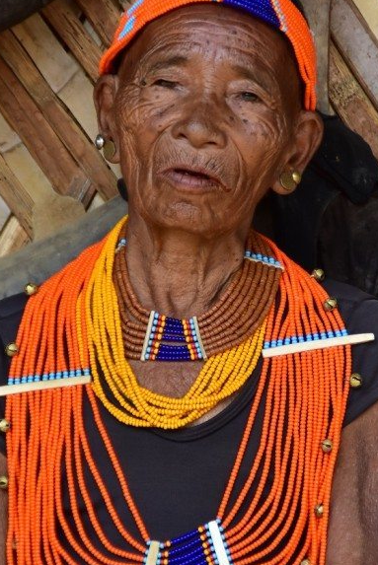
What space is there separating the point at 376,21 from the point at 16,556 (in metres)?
1.72

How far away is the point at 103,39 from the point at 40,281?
692mm

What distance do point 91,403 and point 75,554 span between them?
0.26m

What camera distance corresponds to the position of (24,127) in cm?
306

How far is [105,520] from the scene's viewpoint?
211cm

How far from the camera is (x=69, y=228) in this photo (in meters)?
2.86

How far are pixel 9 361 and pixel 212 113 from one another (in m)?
0.57

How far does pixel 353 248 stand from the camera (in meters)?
2.77

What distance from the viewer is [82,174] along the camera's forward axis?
3067 mm

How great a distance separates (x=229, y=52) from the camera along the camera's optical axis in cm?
224

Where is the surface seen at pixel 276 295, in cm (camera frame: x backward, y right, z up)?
(-232, 16, -2)

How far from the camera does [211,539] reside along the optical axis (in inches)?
80.1

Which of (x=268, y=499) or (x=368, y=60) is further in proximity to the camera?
(x=368, y=60)

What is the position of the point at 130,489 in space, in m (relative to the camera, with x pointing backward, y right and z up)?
(-2.10, -0.10, -0.35)

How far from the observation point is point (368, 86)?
315cm

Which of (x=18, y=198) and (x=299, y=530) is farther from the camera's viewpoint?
(x=18, y=198)

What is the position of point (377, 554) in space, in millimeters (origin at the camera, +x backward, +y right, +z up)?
(-2065, 314, -454)

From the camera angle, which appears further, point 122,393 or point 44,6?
point 44,6

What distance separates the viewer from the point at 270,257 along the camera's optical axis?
2.39 meters

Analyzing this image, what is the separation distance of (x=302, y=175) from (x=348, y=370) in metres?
0.67

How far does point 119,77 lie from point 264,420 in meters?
0.72
